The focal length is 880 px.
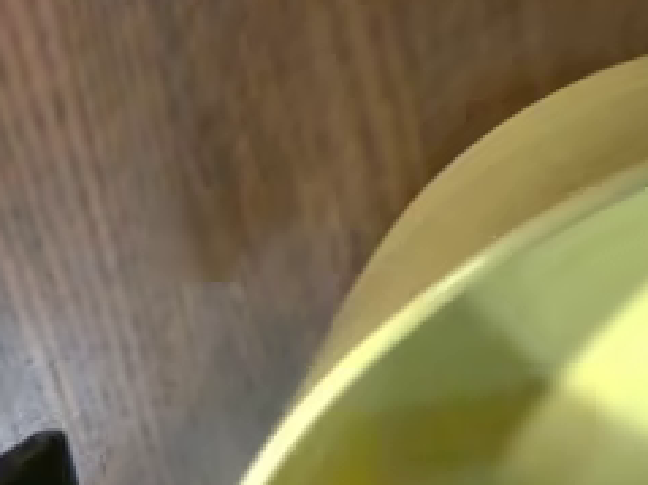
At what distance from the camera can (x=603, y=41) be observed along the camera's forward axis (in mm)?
96

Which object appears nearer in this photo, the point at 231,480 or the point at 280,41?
the point at 280,41

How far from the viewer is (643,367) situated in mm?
115

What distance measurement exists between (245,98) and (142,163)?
15 mm

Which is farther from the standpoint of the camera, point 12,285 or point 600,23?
point 12,285

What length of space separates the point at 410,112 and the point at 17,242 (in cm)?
5.2

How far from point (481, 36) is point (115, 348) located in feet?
0.207

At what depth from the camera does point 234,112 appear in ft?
0.341

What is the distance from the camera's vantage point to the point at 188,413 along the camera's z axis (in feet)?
0.413

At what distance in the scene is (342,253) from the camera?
11.2 cm

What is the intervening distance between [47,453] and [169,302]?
0.029 metres

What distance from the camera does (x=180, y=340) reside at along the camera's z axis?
0.120m

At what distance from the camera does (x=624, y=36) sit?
96mm

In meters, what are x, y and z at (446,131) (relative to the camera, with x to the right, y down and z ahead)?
(0.015, -0.013, 0.103)

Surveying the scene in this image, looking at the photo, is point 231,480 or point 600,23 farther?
point 231,480

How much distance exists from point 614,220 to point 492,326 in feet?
0.067

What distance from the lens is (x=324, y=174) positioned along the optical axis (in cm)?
10.7

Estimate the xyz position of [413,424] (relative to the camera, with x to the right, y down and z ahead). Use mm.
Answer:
(12, 23, 116)

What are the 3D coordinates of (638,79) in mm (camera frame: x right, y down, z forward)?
(34, -17, 90)

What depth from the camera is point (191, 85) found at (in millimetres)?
103
